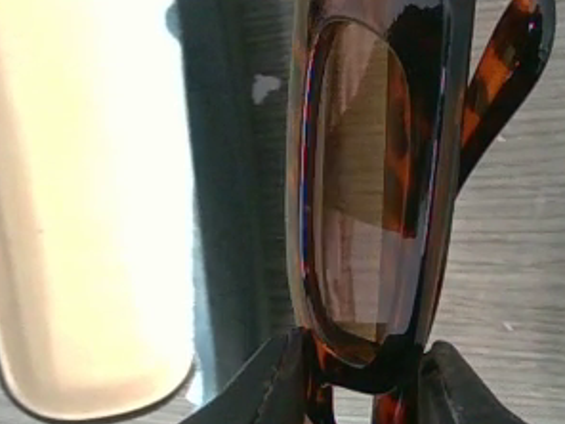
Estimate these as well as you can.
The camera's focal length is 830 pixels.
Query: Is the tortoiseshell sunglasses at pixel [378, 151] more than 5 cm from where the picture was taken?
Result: Yes.
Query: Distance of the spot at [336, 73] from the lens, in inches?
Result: 4.5 in.
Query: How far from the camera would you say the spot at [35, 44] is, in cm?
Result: 23.6 cm.
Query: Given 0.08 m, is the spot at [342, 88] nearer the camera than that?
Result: No.
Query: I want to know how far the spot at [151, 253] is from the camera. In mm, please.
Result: 261 mm.
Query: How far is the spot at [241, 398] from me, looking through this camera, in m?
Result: 0.111 m.
